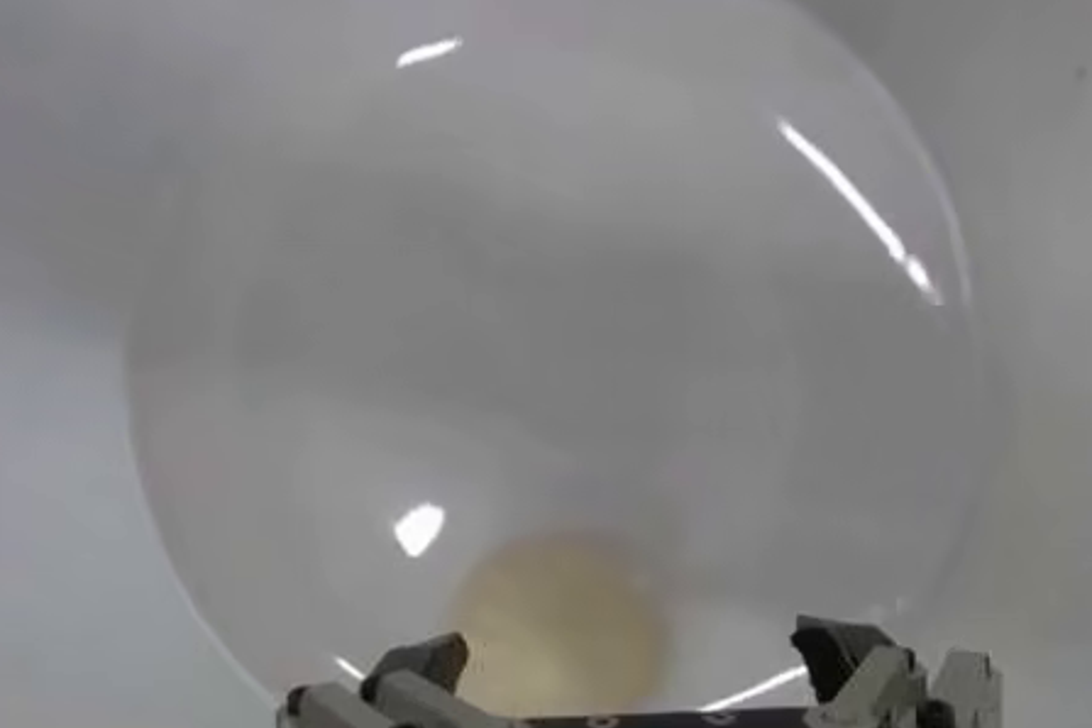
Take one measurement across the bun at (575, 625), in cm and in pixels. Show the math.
Real span ≈ 8.3 cm
Edge pixels: (450, 625), (665, 625)
Span in pixels = 665 - 450 = 215 px
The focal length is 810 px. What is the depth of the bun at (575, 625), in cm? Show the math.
Depth = focal length · real span / span in pixels = 810 · 8.3 / 215 = 31.3 cm
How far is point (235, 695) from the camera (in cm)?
30.4
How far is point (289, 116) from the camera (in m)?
0.290
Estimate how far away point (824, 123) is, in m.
0.308
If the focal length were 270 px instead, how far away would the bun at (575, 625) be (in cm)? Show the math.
Depth = focal length · real span / span in pixels = 270 · 8.3 / 215 = 10.4 cm
